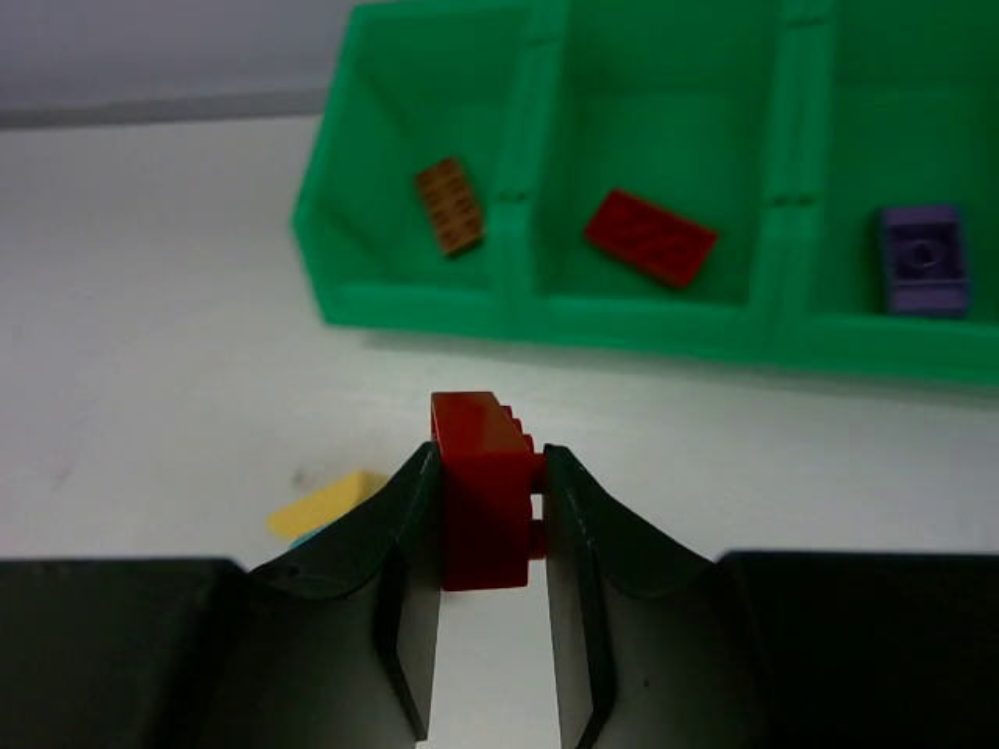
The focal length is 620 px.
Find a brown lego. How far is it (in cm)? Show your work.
Position in the image: (453, 206)
Edge pixels: (430, 216), (474, 197)
Apparent span = √((474 - 430)² + (216 - 197)²) = 48 px
Actual span ≈ 2.9 cm
Depth = focal length × actual span / apparent span = 620 × 2.9 / 48 = 37.5 cm
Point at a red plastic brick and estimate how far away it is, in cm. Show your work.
Position in the image: (632, 230)
Edge pixels: (599, 212), (701, 263)
Apparent span = √((701 - 599)² + (263 - 212)²) = 114 px
Actual span ≈ 6.4 cm
Depth = focal length × actual span / apparent span = 620 × 6.4 / 114 = 34.8 cm
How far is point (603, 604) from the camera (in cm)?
5.5
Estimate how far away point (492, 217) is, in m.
0.293
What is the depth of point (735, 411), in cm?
31.0
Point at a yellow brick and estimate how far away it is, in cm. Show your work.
Position in the image: (331, 503)
Edge pixels: (273, 531), (385, 475)
Apparent span = √((385 - 273)² + (531 - 475)²) = 125 px
Actual span ≈ 6.8 cm
Depth = focal length × actual span / apparent span = 620 × 6.8 / 125 = 33.7 cm
